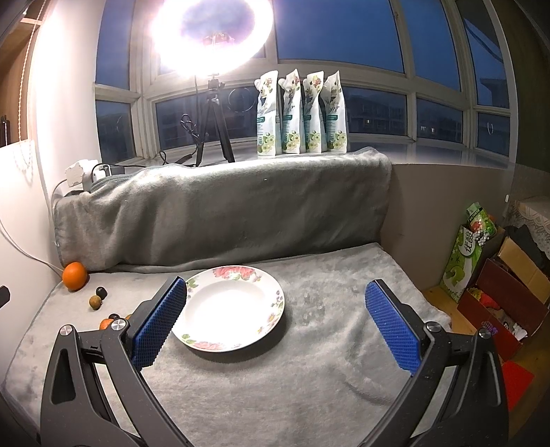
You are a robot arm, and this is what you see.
From the camera, how far is the point at (x=243, y=291)? [m] Format: JSON
Answer: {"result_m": 0.351}
Straight-line distance, the point at (x=359, y=177) to the point at (x=243, y=291)? [m] Format: JSON
Answer: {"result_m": 0.302}
Which has the larger depth value, the point at (x=334, y=69) or the point at (x=324, y=204)? Format: JSON
Answer: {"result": "point at (x=334, y=69)"}
